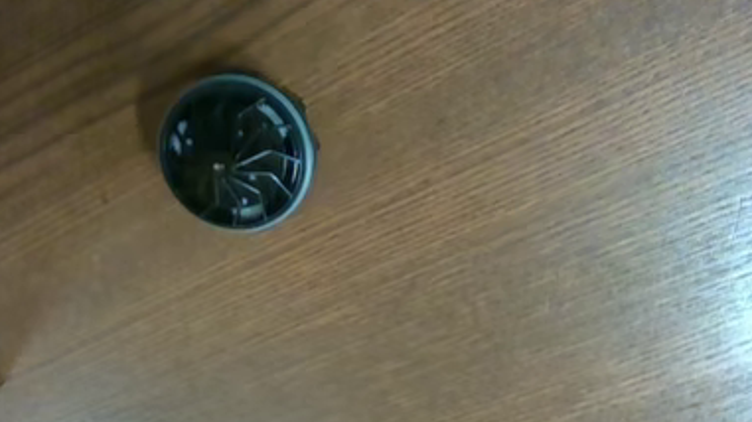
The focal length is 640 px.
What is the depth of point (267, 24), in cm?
22.0
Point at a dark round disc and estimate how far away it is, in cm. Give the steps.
Position in the image: (237, 150)
Endpoints: (166, 116), (311, 188)
Span in the image = √((311 − 166)² + (188 − 116)²) = 162 px
Actual span ≈ 5.3 cm
Depth = focal length × actual span / span in the image = 640 × 5.3 / 162 = 20.9 cm
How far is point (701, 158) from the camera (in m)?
0.22
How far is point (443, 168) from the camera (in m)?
0.23
